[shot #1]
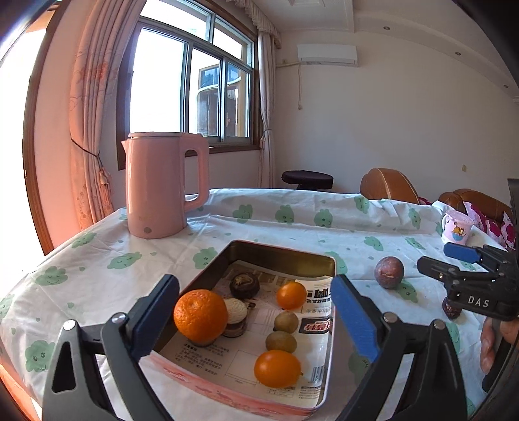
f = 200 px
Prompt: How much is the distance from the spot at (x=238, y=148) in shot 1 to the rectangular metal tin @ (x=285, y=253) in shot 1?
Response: Taking depth into account, the spot at (x=238, y=148) in shot 1 and the rectangular metal tin @ (x=285, y=253) in shot 1 are 1.868 m apart.

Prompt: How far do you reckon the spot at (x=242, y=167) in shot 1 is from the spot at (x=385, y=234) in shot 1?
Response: The Euclidean distance from the spot at (x=242, y=167) in shot 1 to the spot at (x=385, y=234) in shot 1 measures 1.847 m.

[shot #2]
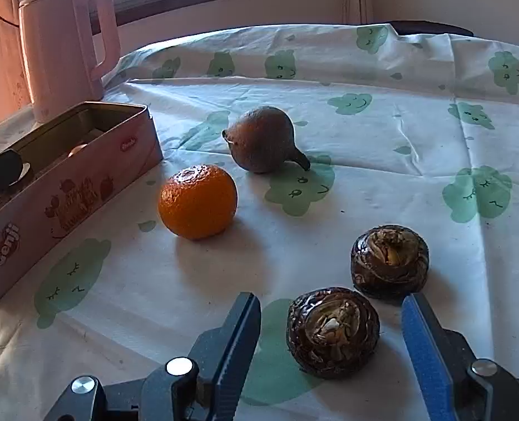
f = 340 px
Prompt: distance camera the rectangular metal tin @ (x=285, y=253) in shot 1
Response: Relative to the camera, the rectangular metal tin @ (x=285, y=253) in shot 1 sits at a depth of 0.267 m.

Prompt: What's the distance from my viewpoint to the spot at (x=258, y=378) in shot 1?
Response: The distance from the camera to the spot at (x=258, y=378) in shot 1 is 0.124 m.

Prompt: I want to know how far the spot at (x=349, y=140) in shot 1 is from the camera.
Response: The spot at (x=349, y=140) in shot 1 sits 2.137 m from the camera.

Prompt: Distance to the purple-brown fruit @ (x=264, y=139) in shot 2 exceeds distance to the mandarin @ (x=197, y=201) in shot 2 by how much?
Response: The distance from the camera to the purple-brown fruit @ (x=264, y=139) in shot 2 exceeds that to the mandarin @ (x=197, y=201) in shot 2 by 0.038 m.

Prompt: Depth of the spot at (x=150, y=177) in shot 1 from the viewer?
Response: The camera is separated from the spot at (x=150, y=177) in shot 1 by 0.339 m.

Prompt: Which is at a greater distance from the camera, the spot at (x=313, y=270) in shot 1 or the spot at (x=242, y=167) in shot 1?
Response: Looking at the spot at (x=313, y=270) in shot 1 and the spot at (x=242, y=167) in shot 1, the one further back is the spot at (x=242, y=167) in shot 1.

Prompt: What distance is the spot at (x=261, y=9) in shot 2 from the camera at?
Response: Along the camera's viewing axis, the spot at (x=261, y=9) in shot 2 is 1.595 m out.

